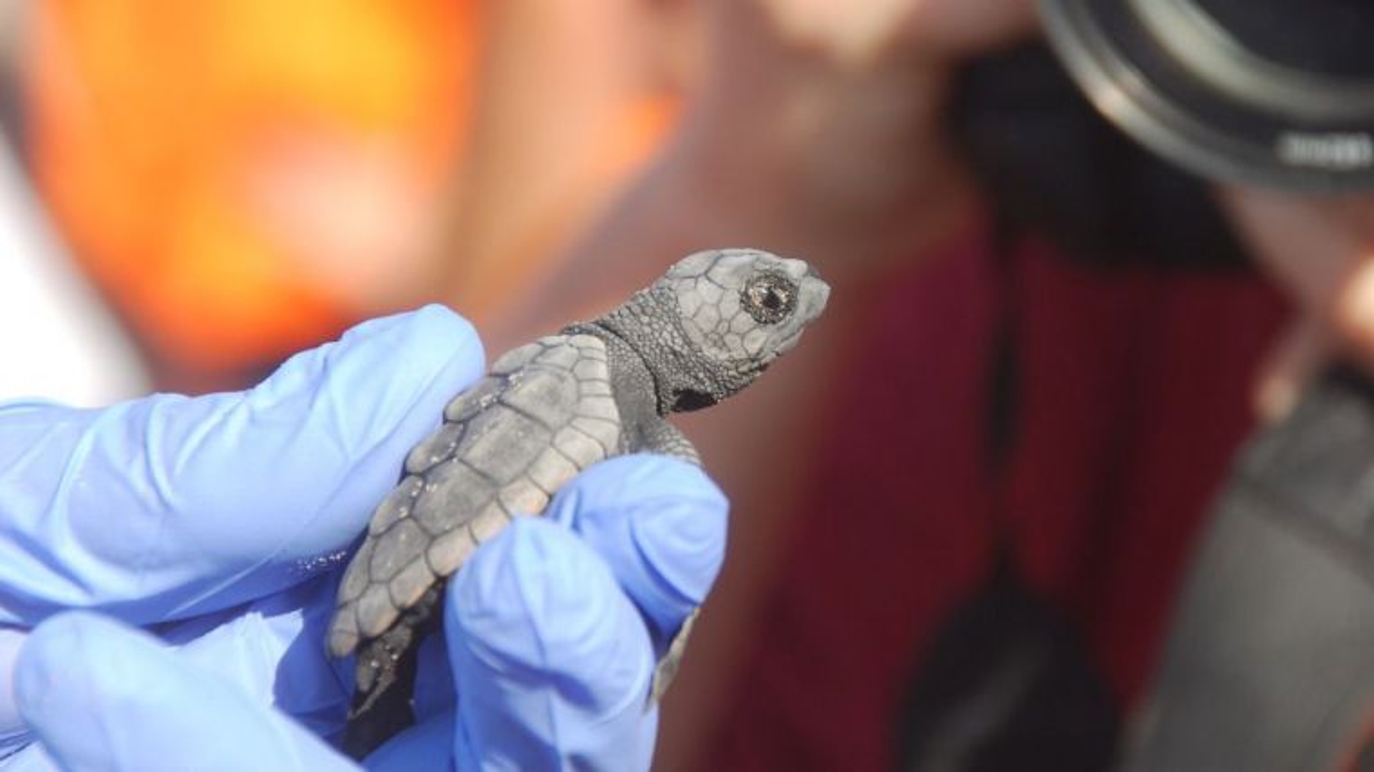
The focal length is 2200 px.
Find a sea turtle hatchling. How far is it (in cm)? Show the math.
Pixel: (554, 442)
Opposite edges: (329, 640), (778, 257)
Apparent size = sqrt((778 - 329)^2 + (640 - 257)^2) = 590 px
Physical size: about 5.8 cm
Depth = focal length * physical size / apparent size = 2200 * 5.8 / 590 = 21.6 cm
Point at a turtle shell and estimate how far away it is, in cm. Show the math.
Pixel: (481, 476)
Opposite edges: (329, 649), (604, 346)
Apparent size = sqrt((604 - 329)^2 + (649 - 346)^2) = 409 px
Physical size: about 3.9 cm
Depth = focal length * physical size / apparent size = 2200 * 3.9 / 409 = 21.0 cm
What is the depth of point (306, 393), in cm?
23.0
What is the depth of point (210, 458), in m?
0.225
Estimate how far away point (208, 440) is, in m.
0.226
